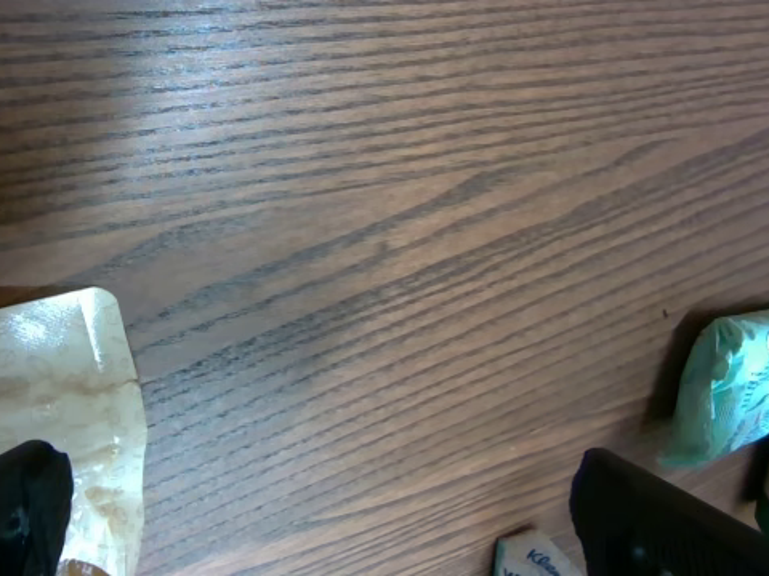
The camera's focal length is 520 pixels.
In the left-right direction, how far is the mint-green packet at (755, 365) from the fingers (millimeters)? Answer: Right: 195 mm
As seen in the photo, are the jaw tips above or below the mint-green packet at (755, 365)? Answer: Below
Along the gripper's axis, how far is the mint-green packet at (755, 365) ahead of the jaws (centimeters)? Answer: 11.9 cm
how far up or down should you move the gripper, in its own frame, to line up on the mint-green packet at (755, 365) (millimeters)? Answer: Down: 58 mm
